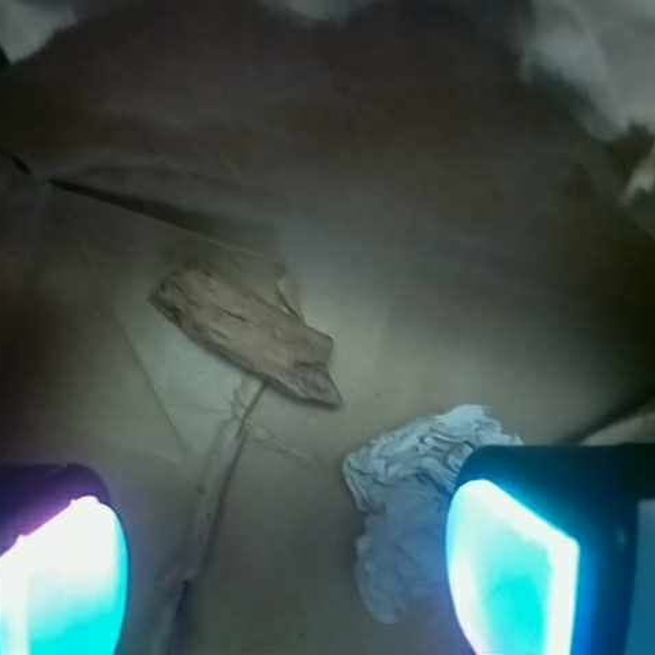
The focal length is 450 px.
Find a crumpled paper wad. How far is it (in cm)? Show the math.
Pixel: (411, 493)
Opposite edges: (358, 588), (457, 407)
Apparent span = √((457 − 358)² + (588 − 407)²) = 206 px
True span ≈ 5.7 cm
Depth = focal length × true span / apparent span = 450 × 5.7 / 206 = 12.5 cm
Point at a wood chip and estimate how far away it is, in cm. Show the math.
Pixel: (247, 332)
Opposite edges: (161, 283), (331, 377)
Apparent span = √((331 − 161)² + (377 − 283)²) = 194 px
True span ≈ 6.4 cm
Depth = focal length × true span / apparent span = 450 × 6.4 / 194 = 14.8 cm
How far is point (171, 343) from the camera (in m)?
0.151
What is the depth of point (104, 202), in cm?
15.2
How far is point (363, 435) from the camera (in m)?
0.151
